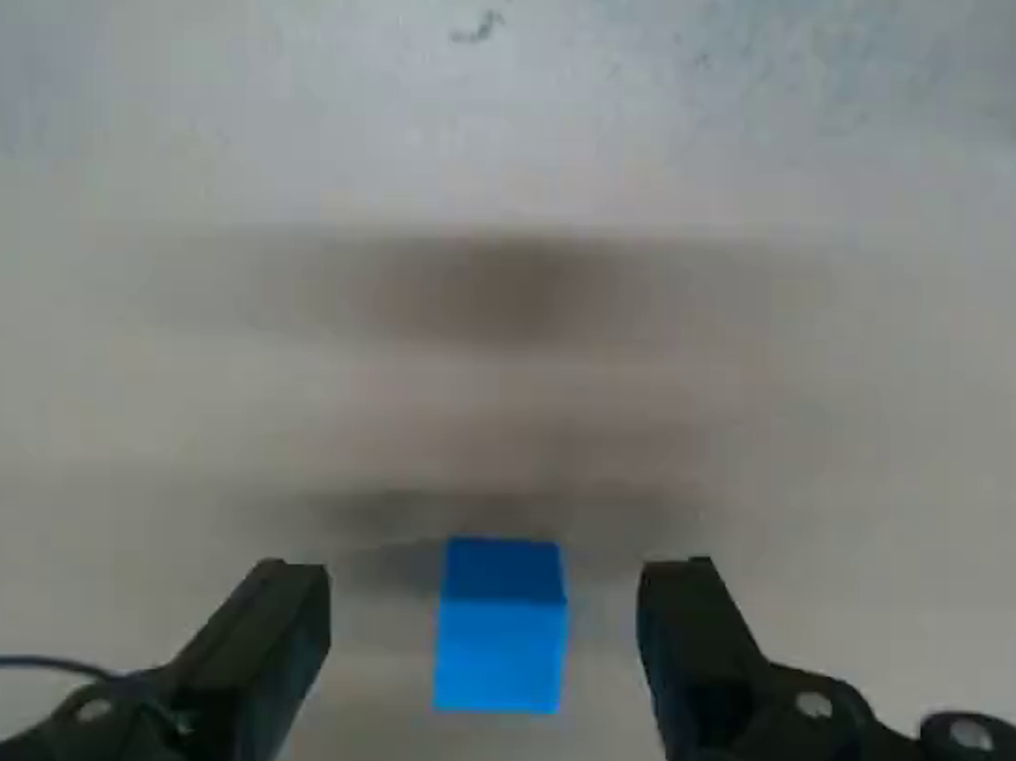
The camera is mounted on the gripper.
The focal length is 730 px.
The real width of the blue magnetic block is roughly 3.5 centimeters.
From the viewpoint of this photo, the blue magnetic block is 19.5 centimeters away.
